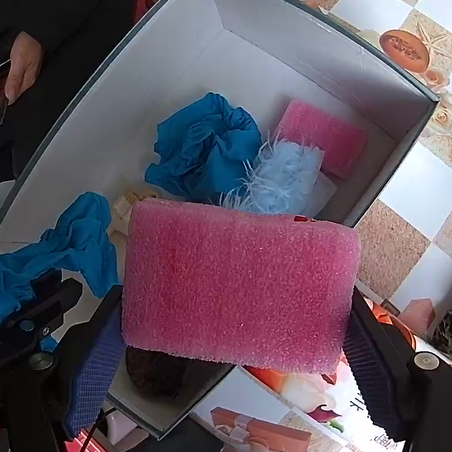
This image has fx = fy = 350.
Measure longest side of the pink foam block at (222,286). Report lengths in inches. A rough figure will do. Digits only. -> 3
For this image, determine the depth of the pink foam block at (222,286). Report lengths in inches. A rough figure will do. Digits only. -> 4
